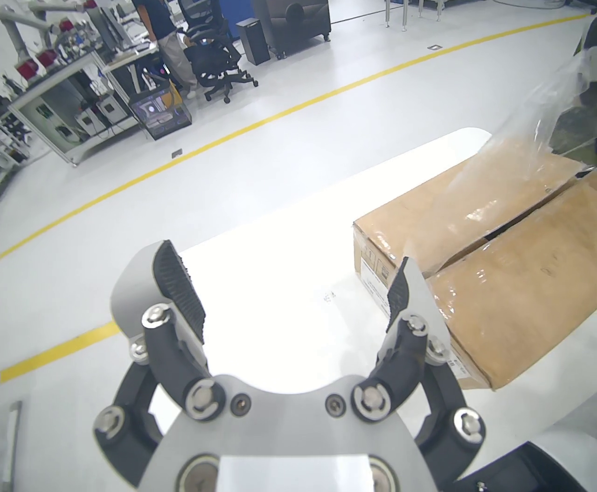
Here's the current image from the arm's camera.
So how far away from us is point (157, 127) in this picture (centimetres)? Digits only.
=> 243.5
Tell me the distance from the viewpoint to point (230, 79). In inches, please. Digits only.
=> 103.5
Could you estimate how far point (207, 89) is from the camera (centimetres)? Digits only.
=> 282.9
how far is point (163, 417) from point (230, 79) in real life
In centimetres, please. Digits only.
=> 329.8
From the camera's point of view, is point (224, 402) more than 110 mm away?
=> no
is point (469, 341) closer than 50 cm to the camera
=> yes
